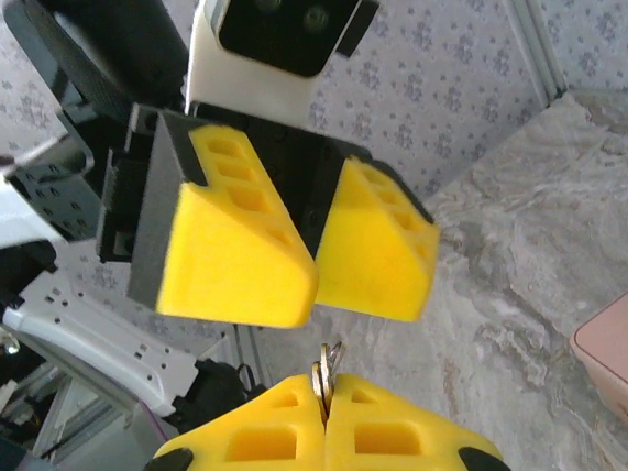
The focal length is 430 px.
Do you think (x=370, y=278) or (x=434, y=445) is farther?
(x=370, y=278)

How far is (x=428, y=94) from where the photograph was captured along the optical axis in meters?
0.78

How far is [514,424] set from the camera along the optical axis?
0.40 metres

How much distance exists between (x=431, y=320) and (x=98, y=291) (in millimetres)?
568

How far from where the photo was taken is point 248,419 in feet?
0.24

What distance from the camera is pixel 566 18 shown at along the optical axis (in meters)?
0.69

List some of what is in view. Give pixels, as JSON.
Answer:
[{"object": "key", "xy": [326, 368]}]

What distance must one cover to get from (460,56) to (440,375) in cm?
57.1

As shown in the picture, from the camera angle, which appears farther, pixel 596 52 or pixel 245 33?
pixel 596 52

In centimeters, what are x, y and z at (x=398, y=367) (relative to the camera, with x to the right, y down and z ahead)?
(10.5, 16.3, 52.9)

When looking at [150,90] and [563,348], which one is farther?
[563,348]

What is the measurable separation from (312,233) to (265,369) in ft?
1.88

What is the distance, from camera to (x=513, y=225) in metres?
0.60

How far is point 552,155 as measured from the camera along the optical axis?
66.0 centimetres

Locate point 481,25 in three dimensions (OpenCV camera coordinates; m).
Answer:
(0.297, -0.373, 0.755)

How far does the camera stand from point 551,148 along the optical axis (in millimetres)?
676

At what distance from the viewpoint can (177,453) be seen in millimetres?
63

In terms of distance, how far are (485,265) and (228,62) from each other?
51.2 cm
